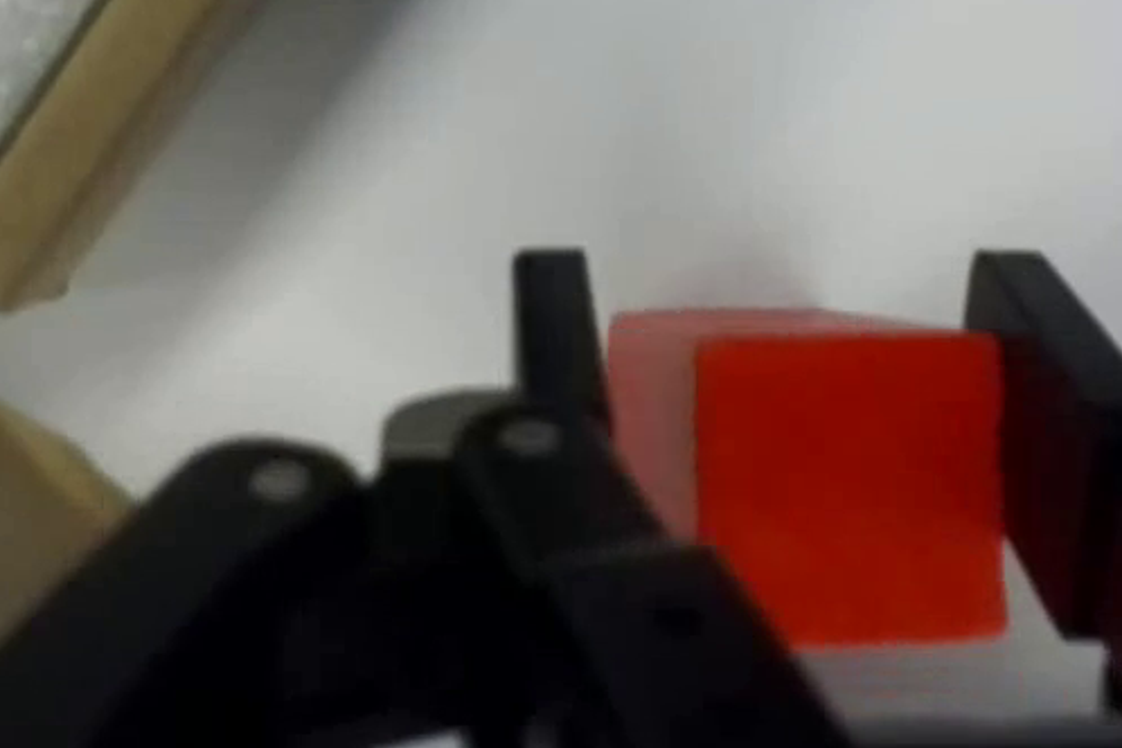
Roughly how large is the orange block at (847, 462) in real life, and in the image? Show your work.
Actual size: about 2.9 cm
Edges: (845, 335), (851, 645)
Size in the image = sqrt((851 - 845)^2 + (645 - 335)^2) = 310 px
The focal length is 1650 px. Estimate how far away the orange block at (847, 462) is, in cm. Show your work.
Distance from the camera = focal length * actual size / size in the image = 1650 * 2.9 / 310 = 15.4 cm
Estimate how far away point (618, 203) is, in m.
0.215
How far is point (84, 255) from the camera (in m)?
0.209
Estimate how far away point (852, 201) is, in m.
0.217
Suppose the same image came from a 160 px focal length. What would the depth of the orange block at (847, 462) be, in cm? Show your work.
Distance from the camera = focal length * actual size / size in the image = 160 * 2.9 / 310 = 1.5 cm
